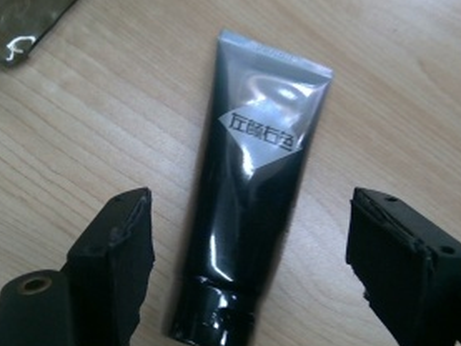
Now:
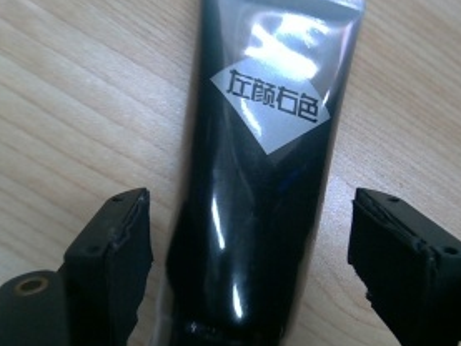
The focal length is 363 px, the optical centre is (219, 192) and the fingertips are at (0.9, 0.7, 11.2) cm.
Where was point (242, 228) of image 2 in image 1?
[232, 229]
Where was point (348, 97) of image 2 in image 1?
[319, 137]
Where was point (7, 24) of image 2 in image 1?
[80, 76]
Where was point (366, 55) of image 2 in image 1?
[334, 109]
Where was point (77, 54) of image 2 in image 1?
[125, 98]
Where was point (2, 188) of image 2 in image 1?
[65, 188]
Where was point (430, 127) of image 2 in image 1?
[382, 162]
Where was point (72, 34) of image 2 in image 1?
[123, 84]
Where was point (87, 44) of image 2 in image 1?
[133, 91]
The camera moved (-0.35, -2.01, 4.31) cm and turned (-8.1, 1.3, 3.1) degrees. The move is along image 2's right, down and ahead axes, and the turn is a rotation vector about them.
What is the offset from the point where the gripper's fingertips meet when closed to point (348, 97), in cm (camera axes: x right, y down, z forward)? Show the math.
In image 1: (319, 137)
Lens distortion: small
Without the rotation = (319, 137) rotated by (8.1, -1.3, -3.1) degrees = (309, 78)
Parallax in x = 309 - 348 = -39 px
Pixels from centre = 309 - 219 = 90 px
Depth = (focal length × move right - pixels from centre × move ahead) / parallax = (363 × (-0.35) - 90 × 4.31) / (-39) = (-127.05 - 387.9) / (-39) = -514.95 / (-39) = 13.2 cm
Right of the camera = (x - centre x) × depth / focal length = (348 - 219) × 13.2 / 363 = 4.7 cm
Down from the camera = (y - centre y) × depth / focal length = (97 - 192) × 13.2 / 363 = -3.5 cm
Offset = (right, down, depth) - fingertips = (4.7, -3.5, 13.2) - (0.9, 0.7, 11.2) = (3.8, -4.2, 2.0) cm
Is that point where the fingertips would close? no
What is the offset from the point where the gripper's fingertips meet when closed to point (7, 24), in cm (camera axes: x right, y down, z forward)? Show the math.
In image 1: (80, 76)
Lens distortion: small
Without the rotation = (80, 76) rotated by (8.1, -1.3, -3.1) degrees = (54, 24)
Parallax in x = 54 - 7 = 47 px
Pixels from centre = 54 - 219 = -165 px
Depth = (focal length × move right - pixels from centre × move ahead) / parallax = (363 × (-0.35) - (-165) × 4.31) / 47 = (-127.05 - (-711.15)) / 47 = 584.1 / 47 = 12.4 cm
Right of the camera = (x - centre x) × depth / focal length = (7 - 219) × 12.4 / 363 = -7.2 cm
Down from the camera = (y - centre y) × depth / focal length = (24 - 192) × 12.4 / 363 = -5.7 cm
Offset = (right, down, depth) - fingertips = (-7.2, -5.7, 12.4) - (0.9, 0.7, 11.2) = (-8.1, -6.4, 1.2) cm
Is that point where the fingertips would close? no
